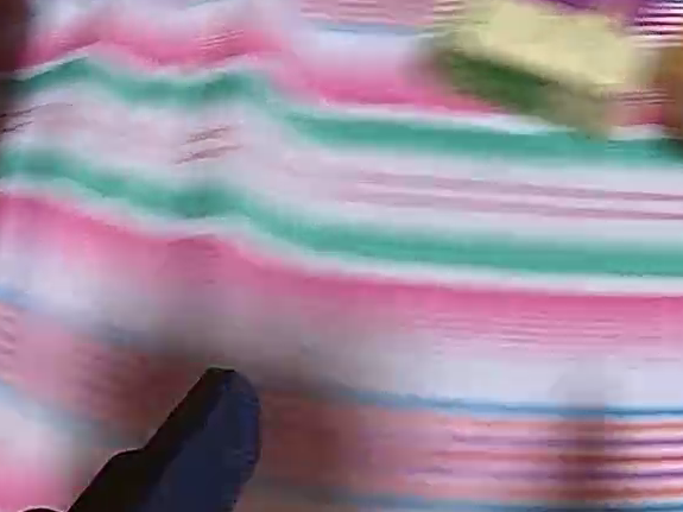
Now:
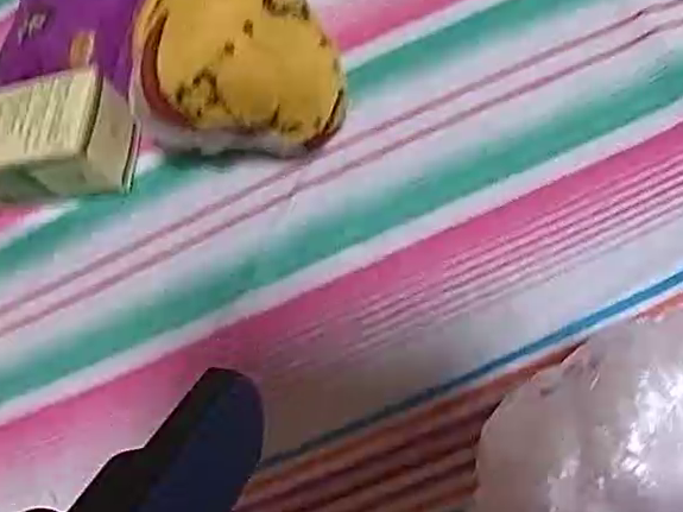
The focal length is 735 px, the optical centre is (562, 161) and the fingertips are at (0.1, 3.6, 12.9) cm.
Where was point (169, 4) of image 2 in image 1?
out of view
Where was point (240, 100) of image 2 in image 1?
out of view
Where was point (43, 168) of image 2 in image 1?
[562, 91]
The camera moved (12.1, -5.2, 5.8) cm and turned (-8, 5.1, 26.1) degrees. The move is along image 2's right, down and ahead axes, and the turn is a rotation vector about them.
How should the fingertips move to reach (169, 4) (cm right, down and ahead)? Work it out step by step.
Match in image 1: out of view, so can't triangulate
Estimated depth ~ 17.9 cm
Right of the camera ~ -10.9 cm
Down from the camera ~ -4.3 cm
From the fingertips = (right, down, depth) - fingertips = (-10.9, -4.3, 17.9) - (0.1, 3.6, 12.9) = (-11.0, -7.9, 5.0) cm
Would the fingertips close on that exact spot? no
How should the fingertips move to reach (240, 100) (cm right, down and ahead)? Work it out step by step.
Match in image 1: out of view, so can't triangulate
Estimated depth ~ 17.0 cm
Right of the camera ~ -8.0 cm
Down from the camera ~ -1.5 cm
From the fingertips = (right, down, depth) - fingertips = (-8.0, -1.5, 17.0) - (0.1, 3.6, 12.9) = (-8.1, -5.1, 4.1) cm
Would the fingertips close on that exact spot? no
